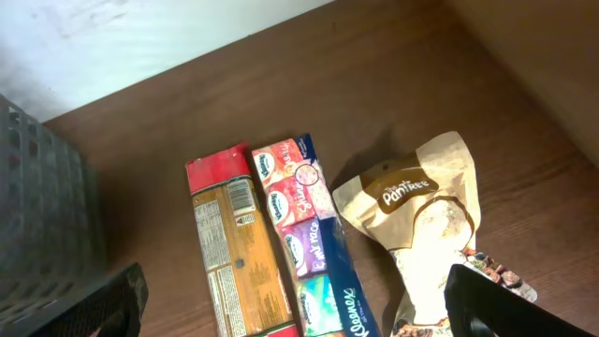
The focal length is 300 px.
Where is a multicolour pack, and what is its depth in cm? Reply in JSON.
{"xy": [335, 312], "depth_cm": 27.9}
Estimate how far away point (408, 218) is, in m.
0.319
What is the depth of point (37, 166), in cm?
34.5
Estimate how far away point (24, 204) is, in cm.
30.5
